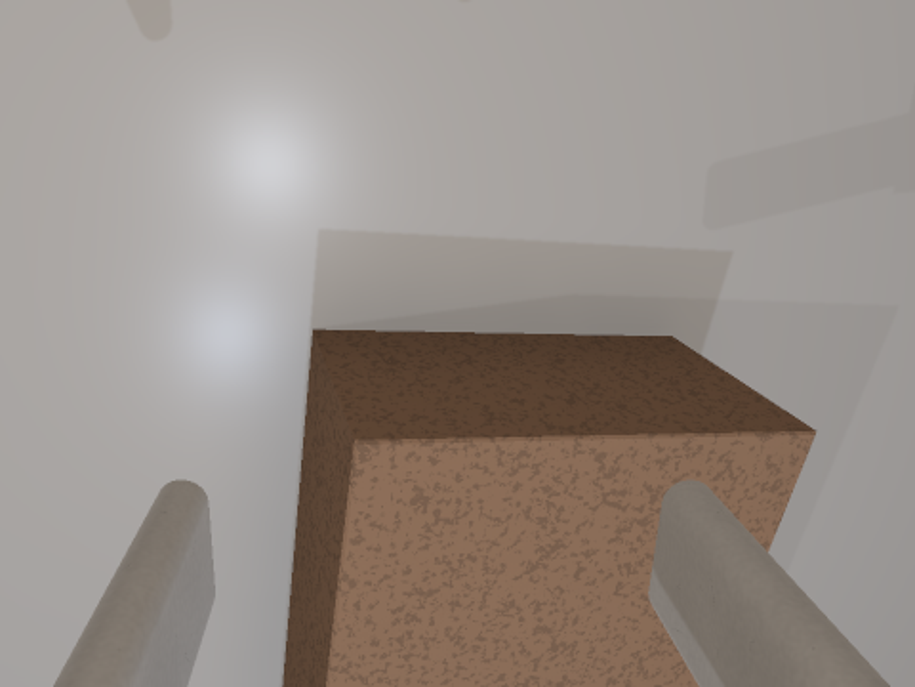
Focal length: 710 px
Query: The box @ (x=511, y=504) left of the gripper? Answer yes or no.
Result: no
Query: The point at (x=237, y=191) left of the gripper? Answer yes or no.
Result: yes
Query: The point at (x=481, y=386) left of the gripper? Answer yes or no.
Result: no
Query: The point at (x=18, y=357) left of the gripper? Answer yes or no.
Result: yes
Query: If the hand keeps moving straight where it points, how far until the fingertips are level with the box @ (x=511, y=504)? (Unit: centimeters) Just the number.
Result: 8.1
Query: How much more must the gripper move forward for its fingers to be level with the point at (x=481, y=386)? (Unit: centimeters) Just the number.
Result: 10.8
